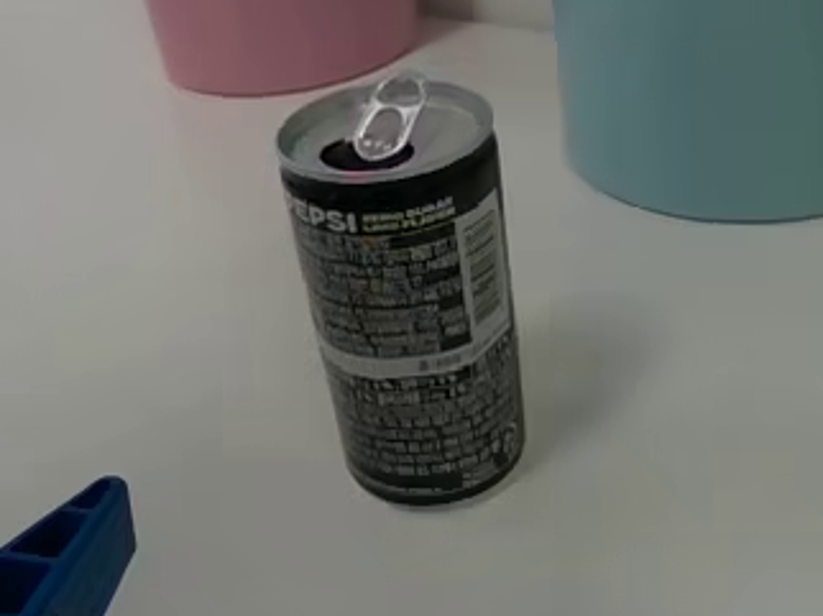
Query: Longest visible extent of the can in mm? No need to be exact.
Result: 110 mm
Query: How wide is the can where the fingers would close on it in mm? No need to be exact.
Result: 48 mm
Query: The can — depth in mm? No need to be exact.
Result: 225 mm
